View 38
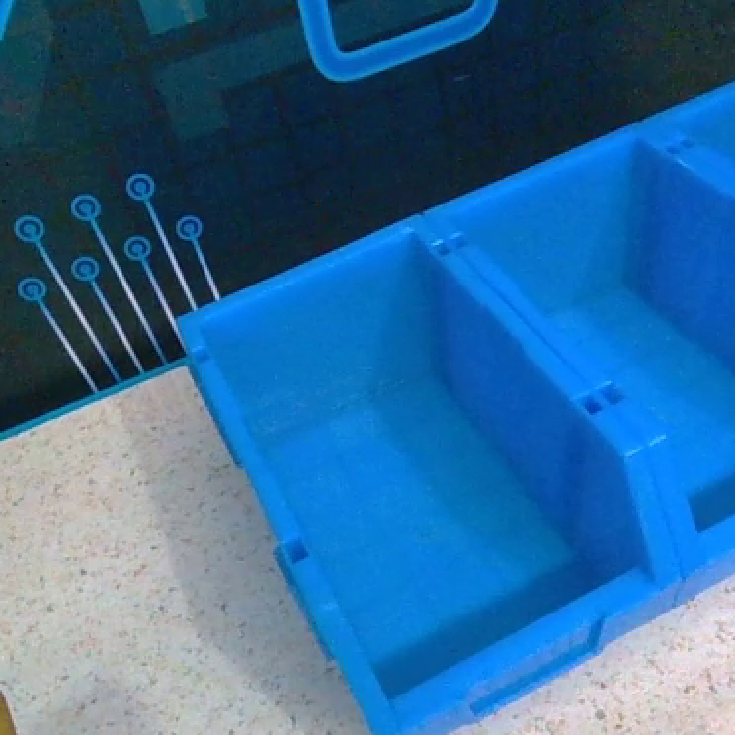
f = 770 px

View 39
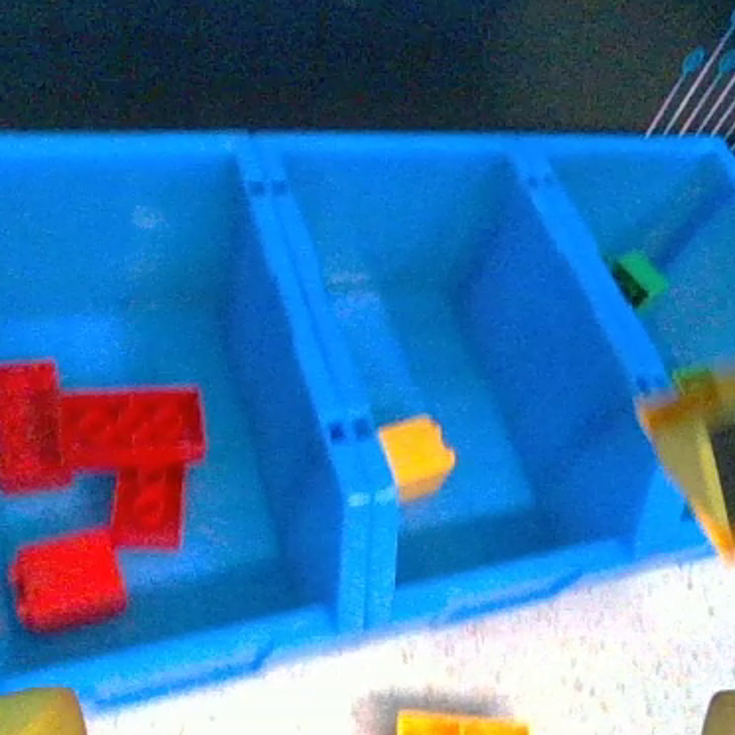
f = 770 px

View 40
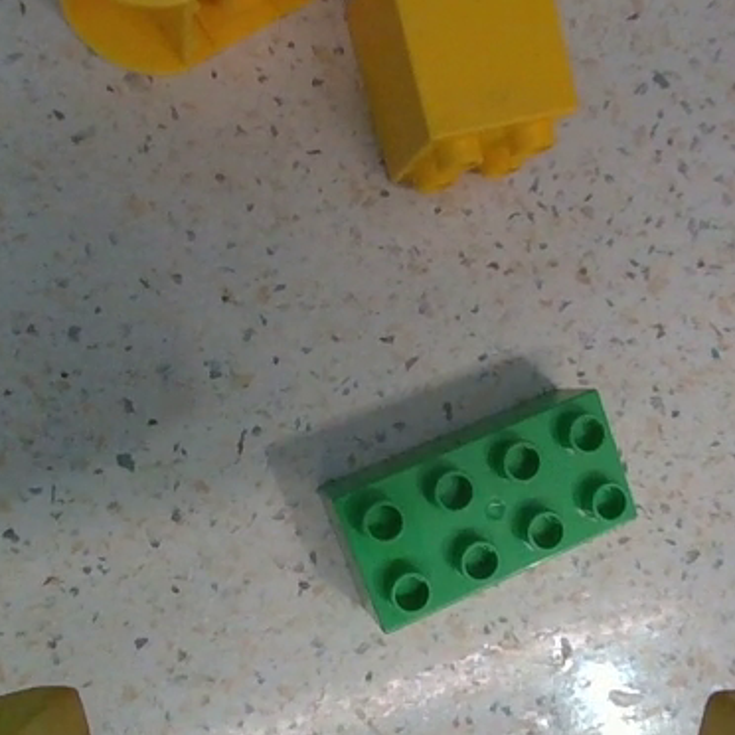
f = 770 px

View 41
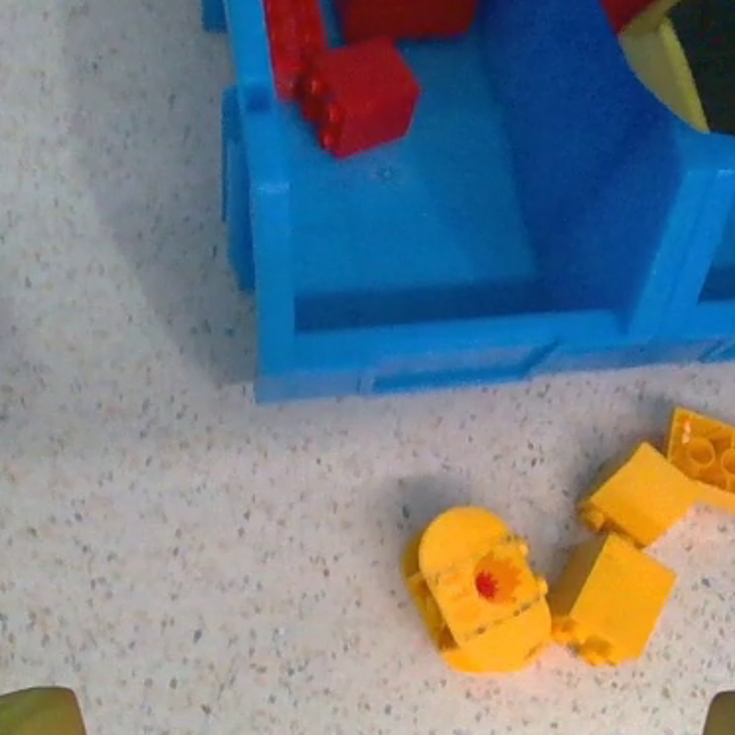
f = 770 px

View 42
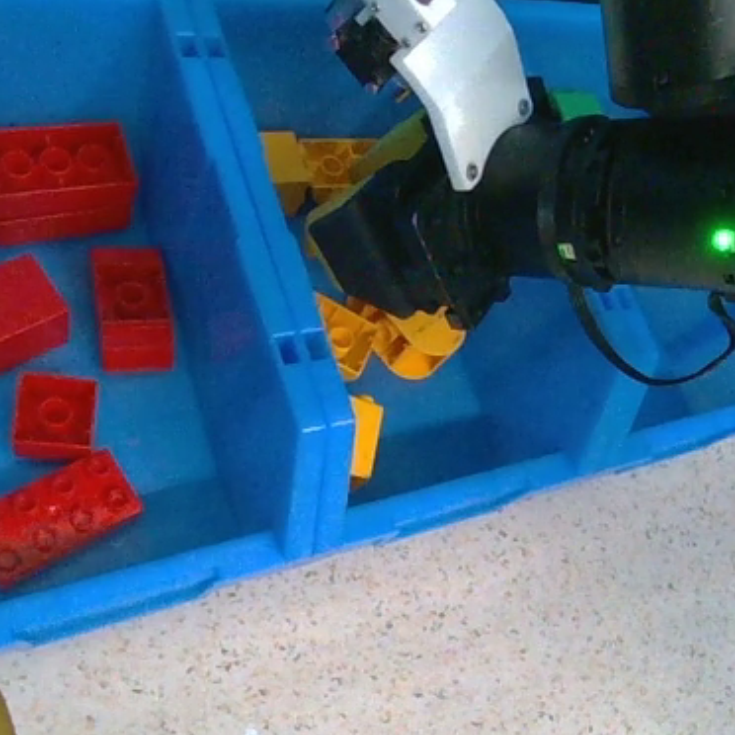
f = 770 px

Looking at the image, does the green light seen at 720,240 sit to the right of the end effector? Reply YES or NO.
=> YES
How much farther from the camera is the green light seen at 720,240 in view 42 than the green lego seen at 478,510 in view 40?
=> 0.065 m
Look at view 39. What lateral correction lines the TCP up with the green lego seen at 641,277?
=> right: 0.152 m
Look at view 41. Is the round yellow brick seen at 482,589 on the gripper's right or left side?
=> right
